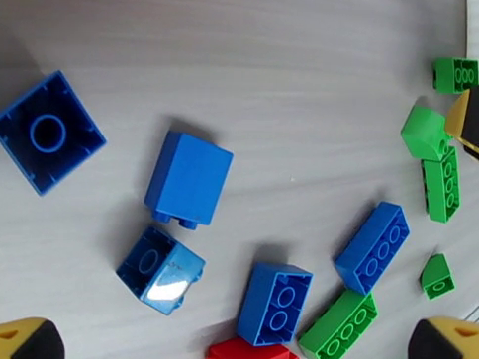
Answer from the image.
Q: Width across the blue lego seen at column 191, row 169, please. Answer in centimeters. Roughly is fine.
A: 3 cm
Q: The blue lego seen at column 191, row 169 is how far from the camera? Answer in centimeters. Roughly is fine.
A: 20 cm
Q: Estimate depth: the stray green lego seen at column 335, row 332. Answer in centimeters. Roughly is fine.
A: 27 cm
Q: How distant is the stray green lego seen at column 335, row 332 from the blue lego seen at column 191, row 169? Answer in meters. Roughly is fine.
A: 0.17 m
